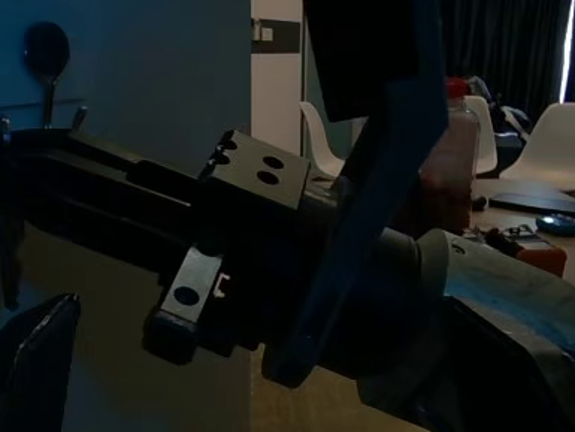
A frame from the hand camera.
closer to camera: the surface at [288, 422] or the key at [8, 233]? the key at [8, 233]
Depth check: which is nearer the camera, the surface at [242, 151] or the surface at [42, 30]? the surface at [242, 151]
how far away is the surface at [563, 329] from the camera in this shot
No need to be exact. approx. 18 centimetres
